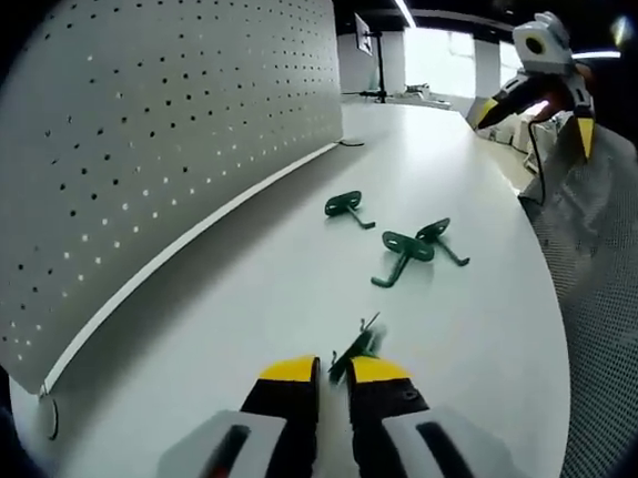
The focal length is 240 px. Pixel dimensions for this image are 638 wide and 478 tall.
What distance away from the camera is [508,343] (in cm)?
10.4

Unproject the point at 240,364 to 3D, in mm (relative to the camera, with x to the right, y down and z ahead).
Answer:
(-49, 76, 124)

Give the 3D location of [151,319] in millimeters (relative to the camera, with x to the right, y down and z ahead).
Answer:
(-143, 67, 153)

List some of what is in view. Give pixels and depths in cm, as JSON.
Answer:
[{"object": "small green metal hook", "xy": [356, 344], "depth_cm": 11.9}, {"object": "white table", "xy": [473, 335], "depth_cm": 11.7}, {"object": "perforated mounting plate", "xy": [140, 158], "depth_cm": 16.6}]

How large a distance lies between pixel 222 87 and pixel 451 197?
31.4 cm

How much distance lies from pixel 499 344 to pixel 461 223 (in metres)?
0.14

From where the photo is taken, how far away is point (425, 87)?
3024 millimetres

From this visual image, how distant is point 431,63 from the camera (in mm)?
3545

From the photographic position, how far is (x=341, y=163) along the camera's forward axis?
1.279 feet

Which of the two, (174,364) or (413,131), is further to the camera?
(413,131)

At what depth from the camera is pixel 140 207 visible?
0.588ft

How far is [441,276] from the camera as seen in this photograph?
163mm

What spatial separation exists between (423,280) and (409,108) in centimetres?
157.3

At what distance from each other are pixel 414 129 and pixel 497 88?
514.7 centimetres

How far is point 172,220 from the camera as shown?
217mm

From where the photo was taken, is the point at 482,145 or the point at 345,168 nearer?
the point at 345,168

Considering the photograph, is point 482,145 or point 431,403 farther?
point 482,145

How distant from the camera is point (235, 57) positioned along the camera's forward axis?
8.45 inches
